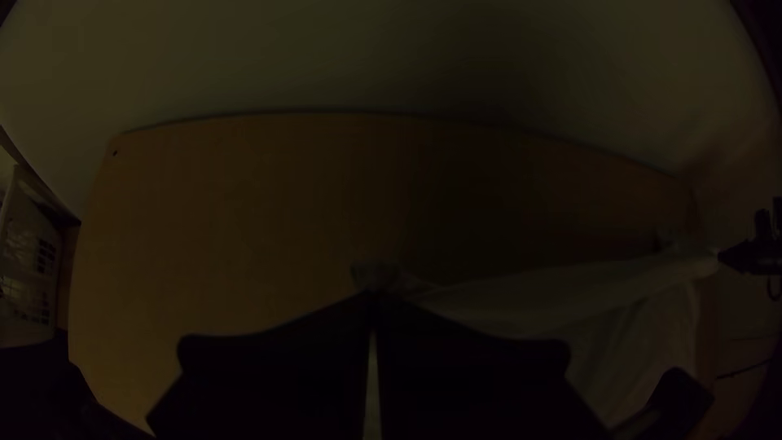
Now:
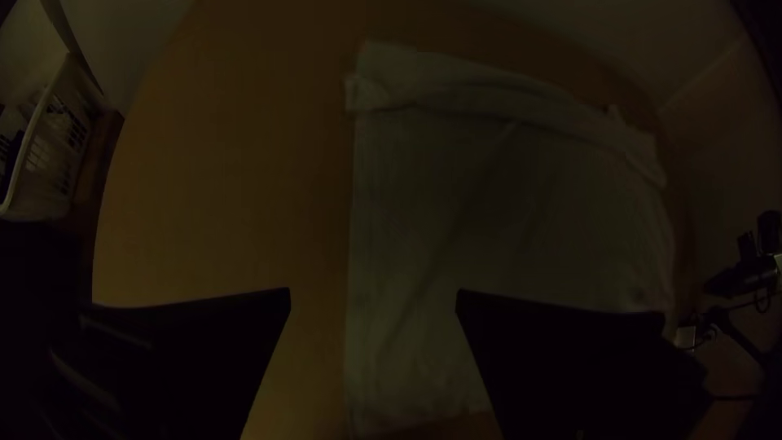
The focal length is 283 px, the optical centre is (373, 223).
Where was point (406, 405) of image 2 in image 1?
out of view
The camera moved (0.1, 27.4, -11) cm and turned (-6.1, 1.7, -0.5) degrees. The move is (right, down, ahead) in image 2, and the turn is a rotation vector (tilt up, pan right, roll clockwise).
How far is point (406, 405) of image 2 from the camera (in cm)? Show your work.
Match in image 1: out of view, so can't triangulate
Estimated depth ≈ 19.9 cm
